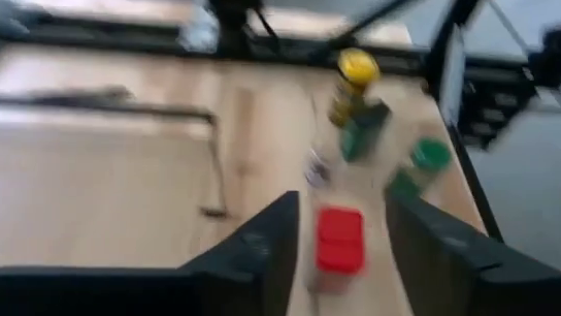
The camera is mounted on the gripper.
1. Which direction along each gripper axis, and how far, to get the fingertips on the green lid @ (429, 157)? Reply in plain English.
You'd move 12.1 cm to the right, 8.2 cm down and 24.4 cm forward.
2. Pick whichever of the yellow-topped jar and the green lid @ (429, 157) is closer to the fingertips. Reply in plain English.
The green lid — that one's closer.
